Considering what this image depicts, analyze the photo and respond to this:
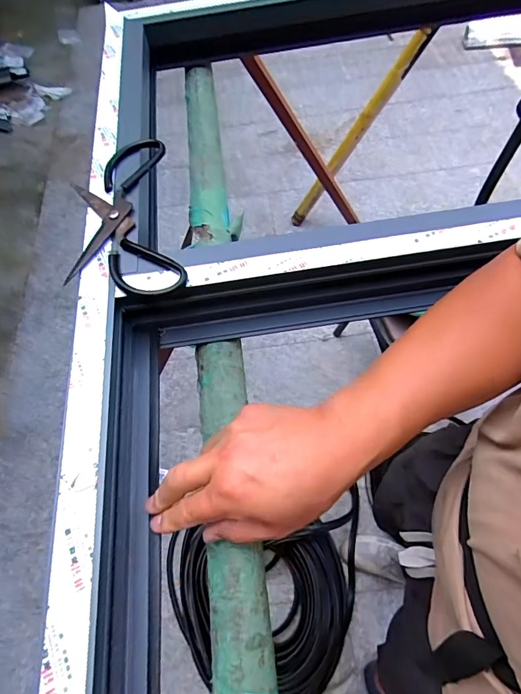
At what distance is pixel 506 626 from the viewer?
12.31 inches

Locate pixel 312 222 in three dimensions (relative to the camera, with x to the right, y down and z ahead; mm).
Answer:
(257, -611, 2071)

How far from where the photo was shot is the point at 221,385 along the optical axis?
0.445 metres

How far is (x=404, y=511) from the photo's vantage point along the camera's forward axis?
0.754 m

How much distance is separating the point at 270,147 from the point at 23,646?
8.429 feet

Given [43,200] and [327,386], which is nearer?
[327,386]

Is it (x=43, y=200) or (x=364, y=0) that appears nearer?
(x=364, y=0)

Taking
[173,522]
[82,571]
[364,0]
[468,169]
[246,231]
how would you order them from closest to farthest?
[82,571], [173,522], [364,0], [246,231], [468,169]

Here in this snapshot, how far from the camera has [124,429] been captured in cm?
40.0

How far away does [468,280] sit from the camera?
1.263 feet

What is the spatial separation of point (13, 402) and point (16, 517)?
466 mm

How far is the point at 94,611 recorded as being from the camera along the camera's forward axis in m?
0.291

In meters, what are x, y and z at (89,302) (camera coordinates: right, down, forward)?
(-0.170, -0.045, 0.418)

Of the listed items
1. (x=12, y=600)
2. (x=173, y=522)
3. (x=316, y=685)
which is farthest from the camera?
(x=12, y=600)

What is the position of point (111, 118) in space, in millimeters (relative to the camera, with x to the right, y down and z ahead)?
(-204, -313, 574)

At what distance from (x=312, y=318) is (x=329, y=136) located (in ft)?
7.717

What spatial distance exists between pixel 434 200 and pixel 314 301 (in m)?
1.993

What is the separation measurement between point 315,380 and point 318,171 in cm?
82.5

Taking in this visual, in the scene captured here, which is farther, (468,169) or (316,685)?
(468,169)

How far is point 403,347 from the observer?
1.202ft

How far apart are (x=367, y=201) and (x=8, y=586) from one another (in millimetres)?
2187

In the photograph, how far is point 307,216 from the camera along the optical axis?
2.063 meters

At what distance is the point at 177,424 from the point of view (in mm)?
1565
